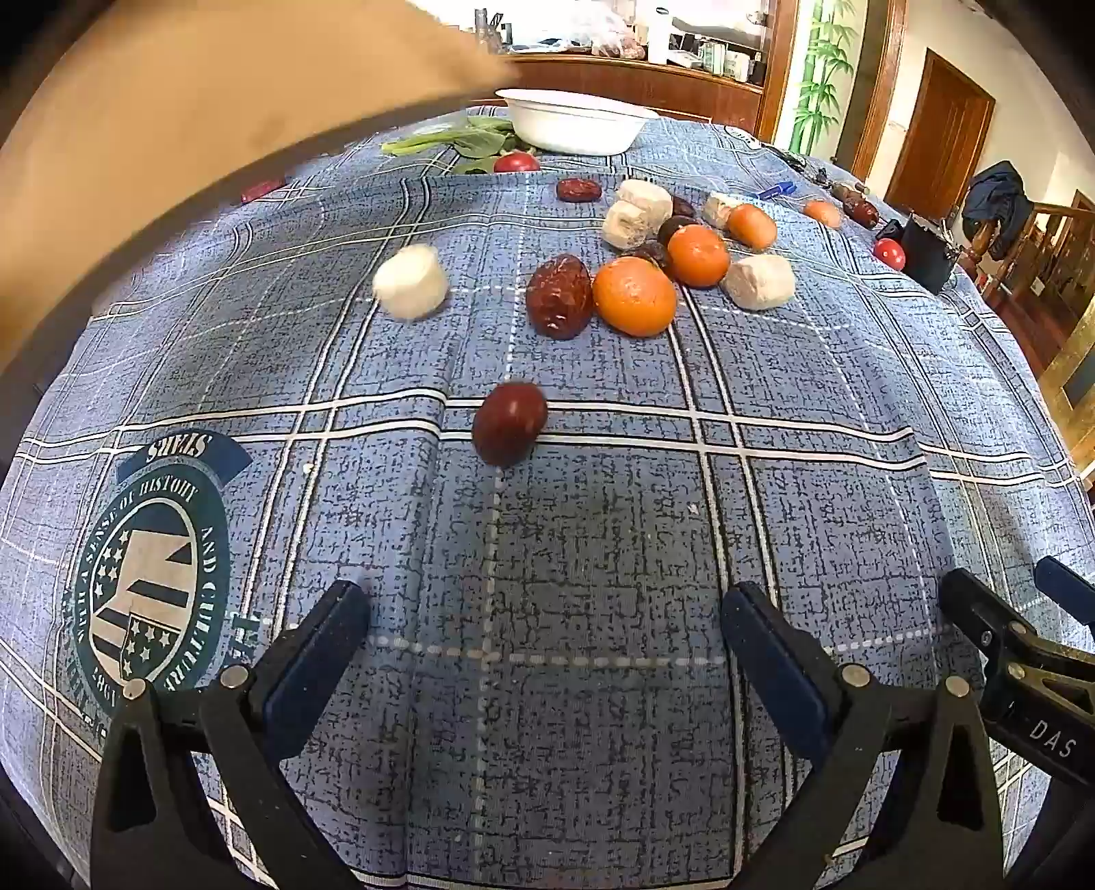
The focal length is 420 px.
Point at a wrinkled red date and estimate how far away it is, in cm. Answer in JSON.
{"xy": [560, 289], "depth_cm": 15.4}
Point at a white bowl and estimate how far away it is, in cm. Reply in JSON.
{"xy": [549, 118], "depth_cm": 26.5}
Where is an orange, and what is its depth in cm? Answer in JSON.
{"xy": [633, 291], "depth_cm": 15.1}
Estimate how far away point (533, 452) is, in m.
0.14
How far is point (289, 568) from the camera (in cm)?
11.4
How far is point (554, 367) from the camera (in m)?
0.16
